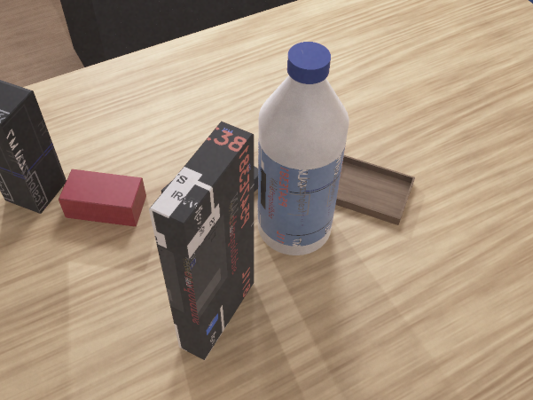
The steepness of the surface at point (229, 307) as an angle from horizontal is 90 deg.
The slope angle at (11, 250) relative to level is 0 deg.
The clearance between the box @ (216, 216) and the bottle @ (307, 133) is 4.0 cm.
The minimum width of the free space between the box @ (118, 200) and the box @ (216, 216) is 10.1 cm.
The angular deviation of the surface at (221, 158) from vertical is 90 deg.
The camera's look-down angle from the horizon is 52 deg.
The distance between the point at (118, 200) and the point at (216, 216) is 19.7 cm.
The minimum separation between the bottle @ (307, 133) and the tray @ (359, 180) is 0.4 cm.
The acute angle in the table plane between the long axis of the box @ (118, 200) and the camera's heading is 83 deg.
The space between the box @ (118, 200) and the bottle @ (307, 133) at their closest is 11.1 cm.
